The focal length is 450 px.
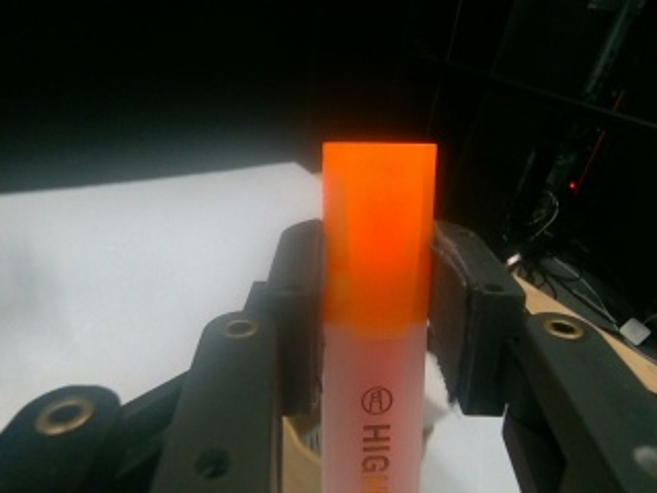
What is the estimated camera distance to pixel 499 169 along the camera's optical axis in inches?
57.24

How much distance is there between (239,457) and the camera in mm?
46

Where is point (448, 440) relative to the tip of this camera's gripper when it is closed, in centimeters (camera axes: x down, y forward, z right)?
(10.9, 15.0, 6.0)

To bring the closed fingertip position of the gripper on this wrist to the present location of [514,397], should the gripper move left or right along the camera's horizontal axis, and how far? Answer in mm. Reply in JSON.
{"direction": "right", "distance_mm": 17}

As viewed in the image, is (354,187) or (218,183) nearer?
(354,187)

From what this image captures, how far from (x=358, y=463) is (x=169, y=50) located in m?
0.52

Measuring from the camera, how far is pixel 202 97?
0.55 meters

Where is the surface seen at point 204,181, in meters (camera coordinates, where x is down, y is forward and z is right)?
(-0.076, 0.525, -0.145)

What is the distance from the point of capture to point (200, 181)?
524 millimetres

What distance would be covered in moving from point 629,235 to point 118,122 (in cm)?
160.2

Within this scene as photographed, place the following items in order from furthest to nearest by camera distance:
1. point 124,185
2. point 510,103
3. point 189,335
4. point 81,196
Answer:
point 510,103 > point 124,185 > point 81,196 > point 189,335

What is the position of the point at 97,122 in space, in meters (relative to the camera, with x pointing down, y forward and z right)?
(-0.135, 0.488, -0.250)

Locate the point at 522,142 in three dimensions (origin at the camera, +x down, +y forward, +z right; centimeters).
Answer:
(-34.3, 145.6, 64.2)

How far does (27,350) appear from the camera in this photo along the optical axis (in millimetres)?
282

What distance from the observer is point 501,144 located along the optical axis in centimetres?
139.5

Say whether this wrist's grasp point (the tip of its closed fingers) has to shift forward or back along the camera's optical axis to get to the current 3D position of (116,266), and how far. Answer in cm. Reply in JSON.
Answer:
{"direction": "forward", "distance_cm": 25.5}

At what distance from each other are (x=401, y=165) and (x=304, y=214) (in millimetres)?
414

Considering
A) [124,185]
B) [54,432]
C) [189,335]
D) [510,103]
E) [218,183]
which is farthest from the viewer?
[510,103]

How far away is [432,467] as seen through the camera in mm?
245

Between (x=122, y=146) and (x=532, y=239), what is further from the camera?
(x=532, y=239)

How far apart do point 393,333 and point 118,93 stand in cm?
50.6

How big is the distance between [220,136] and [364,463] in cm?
55.0

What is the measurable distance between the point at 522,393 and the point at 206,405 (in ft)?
0.15

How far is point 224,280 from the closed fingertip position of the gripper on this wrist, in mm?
277

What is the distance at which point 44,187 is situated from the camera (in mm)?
478

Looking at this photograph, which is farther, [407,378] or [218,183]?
[218,183]

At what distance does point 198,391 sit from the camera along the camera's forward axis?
5.5 centimetres
